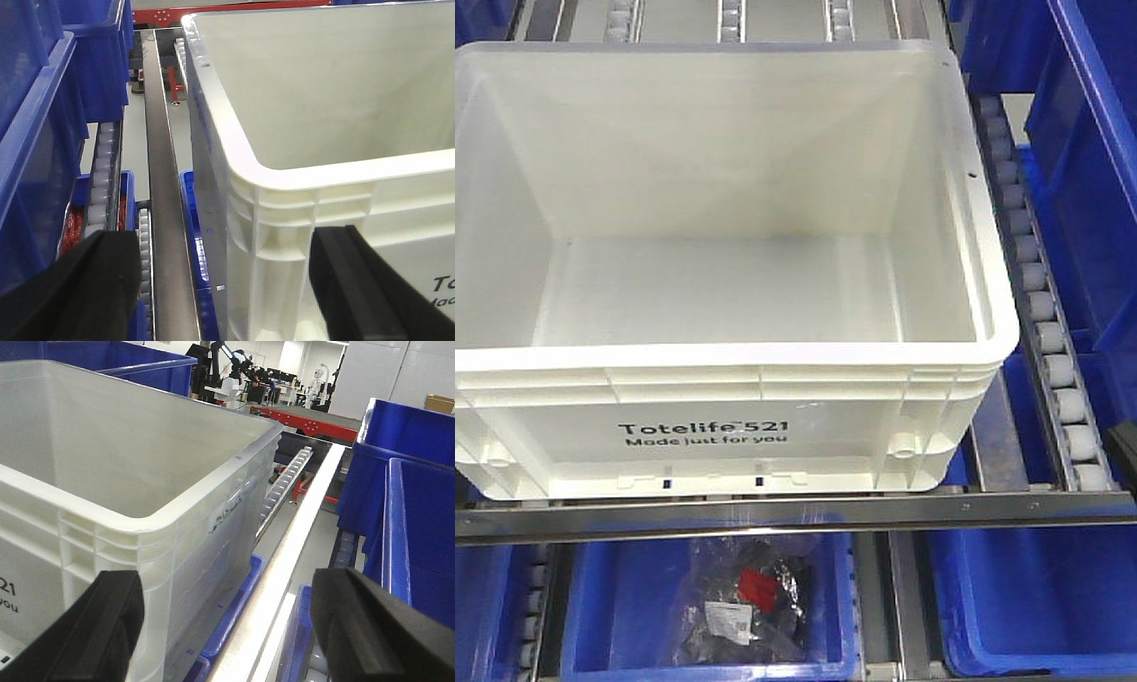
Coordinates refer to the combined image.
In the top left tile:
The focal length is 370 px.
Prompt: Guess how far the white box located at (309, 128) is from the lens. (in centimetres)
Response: around 48.1 centimetres

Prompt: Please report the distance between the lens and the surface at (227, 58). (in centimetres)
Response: around 40.4 centimetres

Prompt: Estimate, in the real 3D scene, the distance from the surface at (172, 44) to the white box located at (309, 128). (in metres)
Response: around 0.651 metres

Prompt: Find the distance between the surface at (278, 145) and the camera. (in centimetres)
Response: around 49.2 centimetres

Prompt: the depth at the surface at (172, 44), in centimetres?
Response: around 100.5 centimetres

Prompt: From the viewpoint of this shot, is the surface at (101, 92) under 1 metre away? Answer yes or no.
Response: yes

